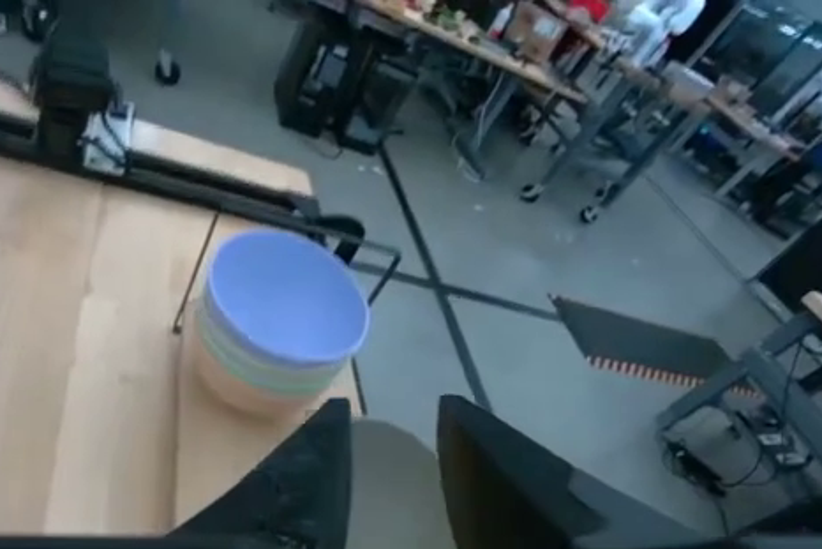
[request] Does the lavender bowl near (284, 300) measure wider than 200 mm across?
[reply] no
[request] Could you estimate how far the grey-olive bowl near (387, 532) is from the camera?
[reply] about 404 mm
[request] how far away is the lavender bowl near (284, 300) from the camera in this shot
[reply] about 510 mm
